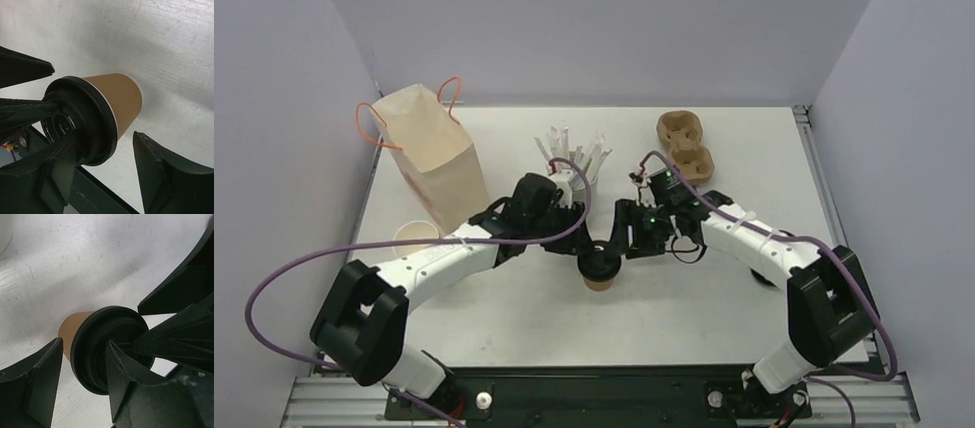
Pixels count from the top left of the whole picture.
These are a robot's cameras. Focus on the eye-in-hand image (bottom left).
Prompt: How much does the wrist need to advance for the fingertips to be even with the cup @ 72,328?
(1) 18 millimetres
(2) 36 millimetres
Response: 2

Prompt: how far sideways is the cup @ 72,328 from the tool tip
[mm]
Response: 14 millimetres to the left

